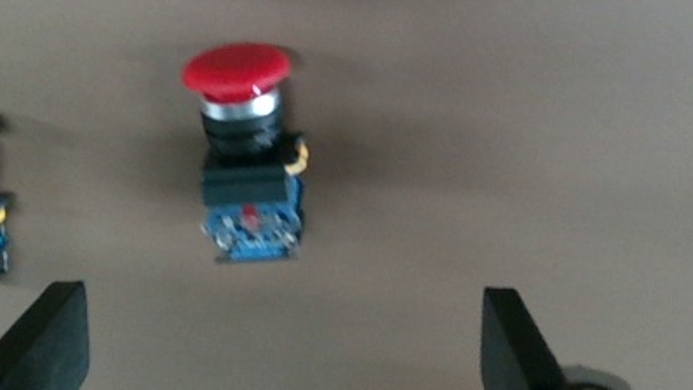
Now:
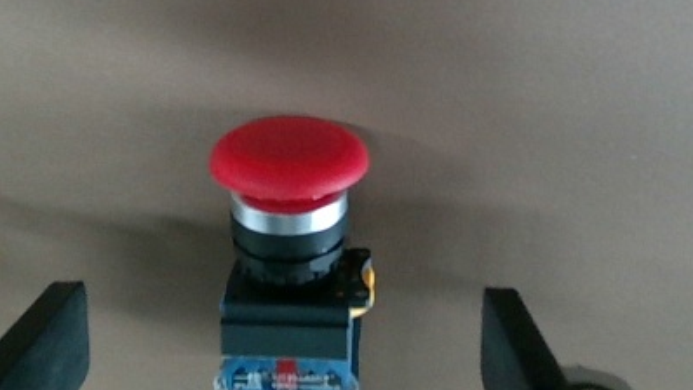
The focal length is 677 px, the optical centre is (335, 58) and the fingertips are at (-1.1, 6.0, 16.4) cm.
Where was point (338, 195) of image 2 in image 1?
[270, 89]
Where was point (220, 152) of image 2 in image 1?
[189, 68]
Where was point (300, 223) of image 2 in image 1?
[245, 110]
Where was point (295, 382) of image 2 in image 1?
[255, 221]
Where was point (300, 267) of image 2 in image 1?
[250, 142]
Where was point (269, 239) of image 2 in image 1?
[226, 124]
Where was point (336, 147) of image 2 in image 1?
[268, 56]
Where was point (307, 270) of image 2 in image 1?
[255, 144]
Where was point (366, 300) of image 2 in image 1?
[297, 161]
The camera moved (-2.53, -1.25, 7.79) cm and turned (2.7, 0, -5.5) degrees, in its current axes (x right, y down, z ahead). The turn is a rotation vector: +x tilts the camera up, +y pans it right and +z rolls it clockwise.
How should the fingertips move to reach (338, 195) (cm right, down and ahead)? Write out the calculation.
Match in image 1: (270, 89)
Lens distortion: small
Corrected for the turn = (270, 89) rotated by (-2.7, 0, 5.5) degrees = (266, 115)
Parallax in y = 115 − 195 = -80 px
Pixels from centre = 115 − 58 = 57 px
Depth = (focal length × move down − pixels from centre × move ahead) / parallax = (677 × (-1.25) − 57 × 7.79) / (-80) = (-846.25 − 444.03) / (-80) = -1290.28 / (-80) = 16.1 cm
Right of the camera = (x − centre x) × depth / focal length = (338 − 335) × 16.1 / 677 = 0.1 cm
Down from the camera = (y − centre y) × depth / focal length = (195 − 58) × 16.1 / 677 = 3.3 cm
Offset = (right, down, depth) − fingertips = (0.1, 3.3, 16.1) − (-1.1, 6.0, 16.4) = (1.2, -2.7, -0.3) cm
Between the fingers? no
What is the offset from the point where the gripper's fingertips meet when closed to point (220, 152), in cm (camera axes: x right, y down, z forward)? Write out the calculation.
Match in image 1: (189, 68)
Lens distortion: small
Corrected for the turn = (189, 68) rotated by (-2.7, 0, 5.5) degrees = (187, 86)
Parallax in y = 86 − 152 = -66 px
Pixels from centre = 86 − 58 = 28 px
Depth = (focal length × move down − pixels from centre × move ahead) / parallax = (677 × (-1.25) − 28 × 7.79) / (-66) = (-846.25 − 218.12) / (-66) = -1064.37 / (-66) = 16.1 cm
Right of the camera = (x − centre x) × depth / focal length = (220 − 335) × 16.1 / 677 = -2.7 cm
Down from the camera = (y − centre y) × depth / focal length = (152 − 58) × 16.1 / 677 = 2.2 cm
Offset = (right, down, depth) − fingertips = (-2.7, 2.2, 16.1) − (-1.1, 6.0, 16.4) = (-1.6, -3.8, -0.3) cm
Between the fingers? no
